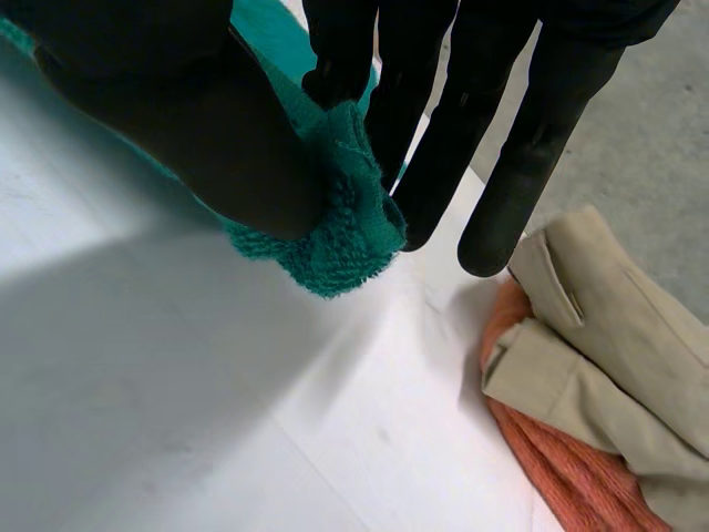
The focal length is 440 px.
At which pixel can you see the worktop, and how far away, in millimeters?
(167, 389), 142 millimeters

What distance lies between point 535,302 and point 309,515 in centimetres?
18.3

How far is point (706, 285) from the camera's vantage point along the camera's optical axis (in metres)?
0.565

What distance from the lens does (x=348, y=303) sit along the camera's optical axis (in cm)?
23.4

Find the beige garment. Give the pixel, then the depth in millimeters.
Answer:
(598, 331), 218 millimeters

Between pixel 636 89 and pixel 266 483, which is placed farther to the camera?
pixel 636 89

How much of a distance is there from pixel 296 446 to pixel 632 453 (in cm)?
16.6

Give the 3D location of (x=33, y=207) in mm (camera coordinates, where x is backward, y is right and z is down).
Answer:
(-146, -107, -18)

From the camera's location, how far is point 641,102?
52.4 centimetres

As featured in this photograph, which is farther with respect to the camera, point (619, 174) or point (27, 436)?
point (619, 174)

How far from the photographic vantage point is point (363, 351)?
0.721 feet

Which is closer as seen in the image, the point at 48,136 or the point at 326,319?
the point at 48,136

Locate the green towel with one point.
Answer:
(345, 233)

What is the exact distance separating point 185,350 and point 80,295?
38 millimetres

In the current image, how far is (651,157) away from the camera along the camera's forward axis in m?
0.540

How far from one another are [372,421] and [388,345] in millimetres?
50

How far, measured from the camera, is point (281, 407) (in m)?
0.168

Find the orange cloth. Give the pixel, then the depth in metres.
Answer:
(566,464), 0.240 metres

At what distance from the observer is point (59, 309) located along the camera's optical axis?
0.133m

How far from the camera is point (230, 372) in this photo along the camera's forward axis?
0.162 metres

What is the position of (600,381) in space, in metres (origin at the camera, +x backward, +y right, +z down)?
(-0.219, 0.126, 0.060)
